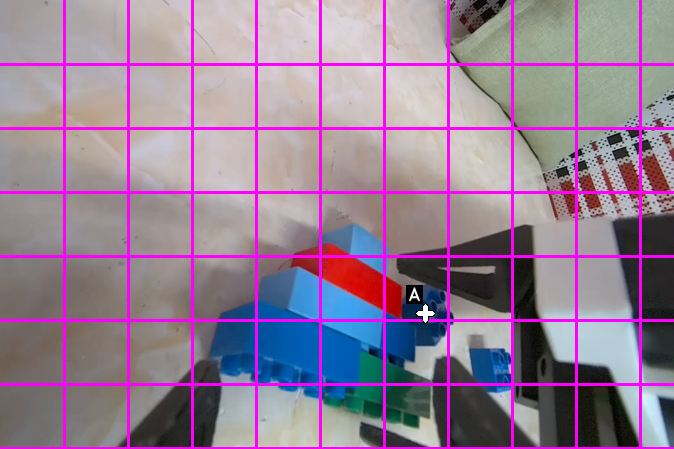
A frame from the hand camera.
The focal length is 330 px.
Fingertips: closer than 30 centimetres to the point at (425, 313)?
yes
